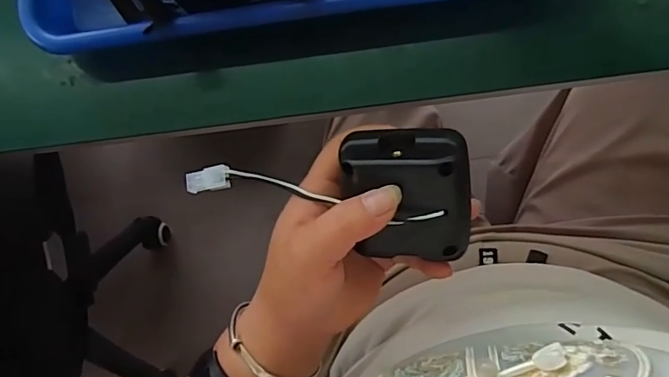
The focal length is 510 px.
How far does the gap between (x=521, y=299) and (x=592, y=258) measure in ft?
0.224

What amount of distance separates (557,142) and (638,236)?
144mm

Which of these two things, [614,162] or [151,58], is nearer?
[151,58]

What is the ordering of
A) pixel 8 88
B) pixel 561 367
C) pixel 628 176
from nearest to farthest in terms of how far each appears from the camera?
pixel 561 367 → pixel 8 88 → pixel 628 176

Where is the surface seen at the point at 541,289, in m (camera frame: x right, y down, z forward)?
(0.153, 0.074, 0.377)

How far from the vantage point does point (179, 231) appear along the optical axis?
1.081 meters

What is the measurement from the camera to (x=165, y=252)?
1074 millimetres

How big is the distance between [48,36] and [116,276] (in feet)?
3.450

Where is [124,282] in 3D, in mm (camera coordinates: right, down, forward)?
(-513, 229, 1245)

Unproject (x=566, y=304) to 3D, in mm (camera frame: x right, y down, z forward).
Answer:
(170, 85, 374)

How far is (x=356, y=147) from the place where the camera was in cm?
25.8

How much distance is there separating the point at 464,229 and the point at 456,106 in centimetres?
47.7

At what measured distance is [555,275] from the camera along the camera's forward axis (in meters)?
0.377

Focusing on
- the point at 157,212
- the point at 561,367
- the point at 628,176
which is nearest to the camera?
the point at 561,367

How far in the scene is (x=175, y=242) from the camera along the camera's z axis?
3.532 feet

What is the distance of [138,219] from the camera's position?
3.323 ft

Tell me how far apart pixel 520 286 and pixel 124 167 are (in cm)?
80.9

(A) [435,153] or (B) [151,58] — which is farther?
(B) [151,58]

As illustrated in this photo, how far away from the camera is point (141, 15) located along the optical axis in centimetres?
31.4

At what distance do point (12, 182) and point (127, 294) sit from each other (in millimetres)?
764

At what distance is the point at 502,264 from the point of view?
0.385 meters

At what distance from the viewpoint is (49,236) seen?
24.72 inches

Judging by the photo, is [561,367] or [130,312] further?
[130,312]
